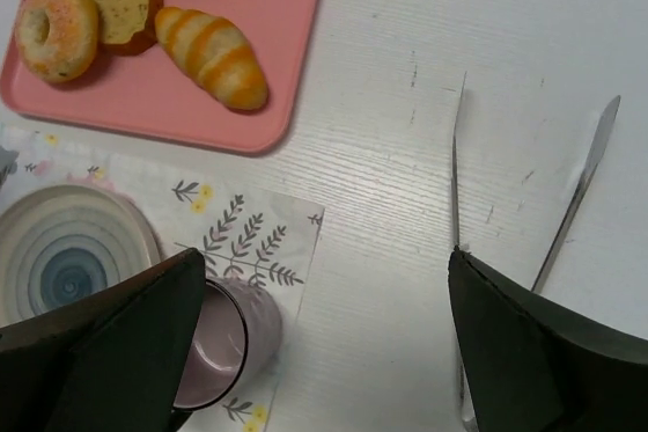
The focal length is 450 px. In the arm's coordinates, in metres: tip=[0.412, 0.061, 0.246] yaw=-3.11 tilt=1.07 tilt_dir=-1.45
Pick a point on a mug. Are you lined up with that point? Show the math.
Mug: pixel (223, 344)
Where the gripper would land, going straight down: (383, 280)
Gap right in the picture ≈ -0.128 m
Gap up in the picture ≈ -0.051 m
Picture right, in the arm's axes = (cos(yaw), sin(yaw)) = (cos(-3.11), sin(-3.11)) = (-1.000, -0.032)
Picture up, in the arm's axes = (-sin(yaw), cos(yaw)) = (0.032, -1.000)
Move = gap right × picture right + gap up × picture up = -0.128 × (-1.000, -0.032) + (-0.051) × (0.032, -1.000) = (0.126, 0.055) m
Target = tip + move = (0.412, 0.061) + (0.126, 0.055) = (0.538, 0.116) m
Distance to move = √(0.126² + 0.055²) = 0.137 m
Lined up (within 0.02 m)? 0.137 ≥ 0.02, so no
